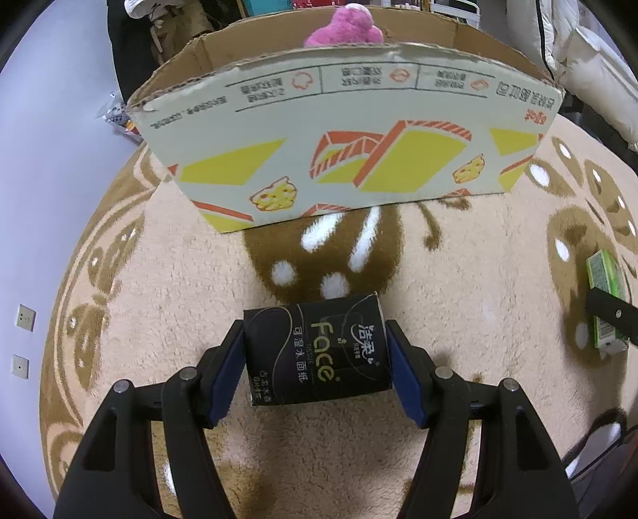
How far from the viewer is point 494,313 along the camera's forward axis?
0.121 m

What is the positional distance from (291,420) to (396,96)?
0.166 m

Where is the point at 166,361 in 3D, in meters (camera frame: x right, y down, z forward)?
(-0.099, 0.067, 0.132)

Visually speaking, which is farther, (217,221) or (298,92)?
(217,221)

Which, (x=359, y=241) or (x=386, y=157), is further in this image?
(x=359, y=241)

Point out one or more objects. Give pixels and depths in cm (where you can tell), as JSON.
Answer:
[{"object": "pink plush toy", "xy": [344, 26]}, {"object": "black tissue pack", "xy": [316, 349], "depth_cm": 10.0}, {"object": "green pack", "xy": [603, 288]}, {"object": "cardboard box", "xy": [347, 159], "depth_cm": 11.7}]

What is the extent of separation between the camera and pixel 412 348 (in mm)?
89

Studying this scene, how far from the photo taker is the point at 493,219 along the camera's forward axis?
147 mm

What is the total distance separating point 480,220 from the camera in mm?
149

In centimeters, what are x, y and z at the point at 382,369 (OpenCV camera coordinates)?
(2.9, 4.6, 9.5)

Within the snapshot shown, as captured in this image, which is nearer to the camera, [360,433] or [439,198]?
[360,433]

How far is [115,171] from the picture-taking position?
0.773m

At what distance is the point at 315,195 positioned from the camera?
0.465ft

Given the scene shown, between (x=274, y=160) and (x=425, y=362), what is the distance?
0.361 feet

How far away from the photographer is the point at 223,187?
4.79 inches

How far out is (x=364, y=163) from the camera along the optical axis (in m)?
0.121

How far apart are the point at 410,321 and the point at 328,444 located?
8.3cm

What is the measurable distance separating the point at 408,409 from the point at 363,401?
4.9 centimetres
